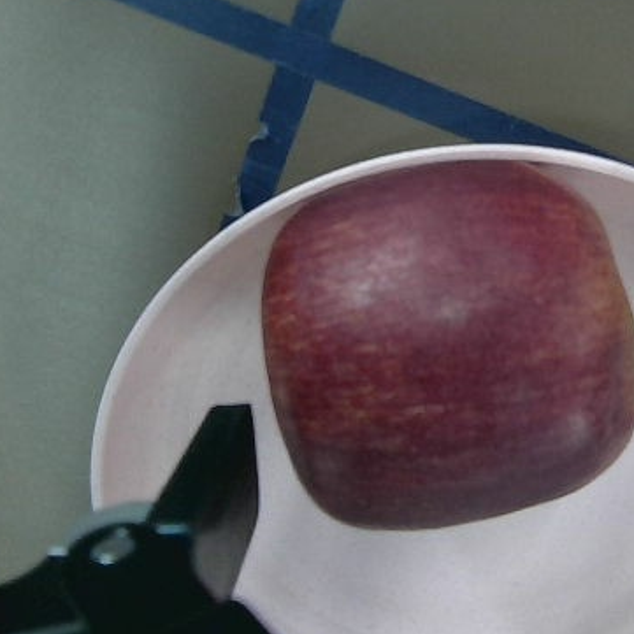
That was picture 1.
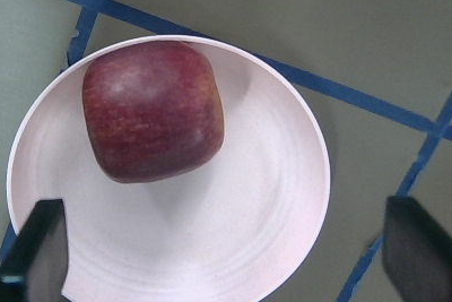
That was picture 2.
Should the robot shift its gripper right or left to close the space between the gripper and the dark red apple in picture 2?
left

